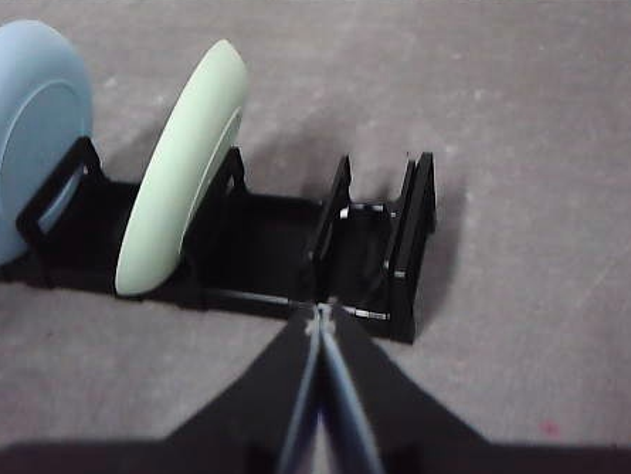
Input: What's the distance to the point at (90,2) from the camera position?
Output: 898 mm
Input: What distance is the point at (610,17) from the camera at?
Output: 684 mm
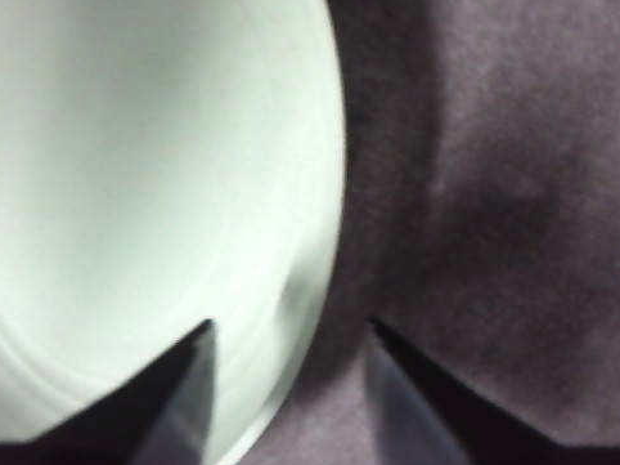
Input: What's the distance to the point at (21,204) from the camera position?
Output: 205 mm
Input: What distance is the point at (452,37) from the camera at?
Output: 130 mm
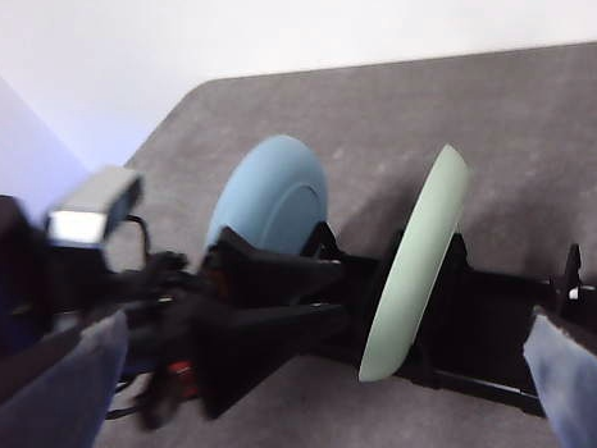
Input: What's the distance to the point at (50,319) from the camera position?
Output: 326 mm
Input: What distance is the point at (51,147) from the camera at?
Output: 1532 mm
